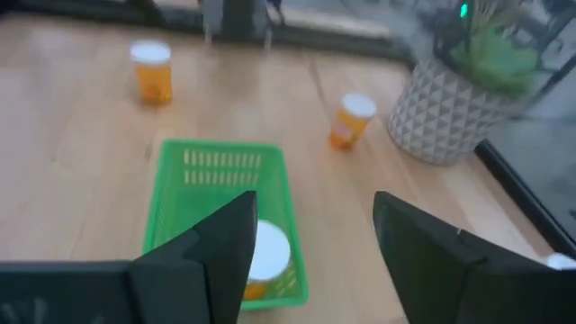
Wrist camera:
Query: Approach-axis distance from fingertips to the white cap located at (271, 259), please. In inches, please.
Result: around 3 in
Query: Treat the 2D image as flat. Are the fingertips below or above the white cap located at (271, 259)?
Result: above
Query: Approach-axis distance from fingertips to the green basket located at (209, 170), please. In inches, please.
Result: around 7 in
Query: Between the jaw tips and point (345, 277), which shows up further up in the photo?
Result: the jaw tips
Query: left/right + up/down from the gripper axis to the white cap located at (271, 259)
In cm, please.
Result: 2 cm to the left; 8 cm down
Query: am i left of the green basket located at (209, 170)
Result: no
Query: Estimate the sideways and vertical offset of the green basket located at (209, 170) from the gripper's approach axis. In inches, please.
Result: 4 in to the left; 2 in down
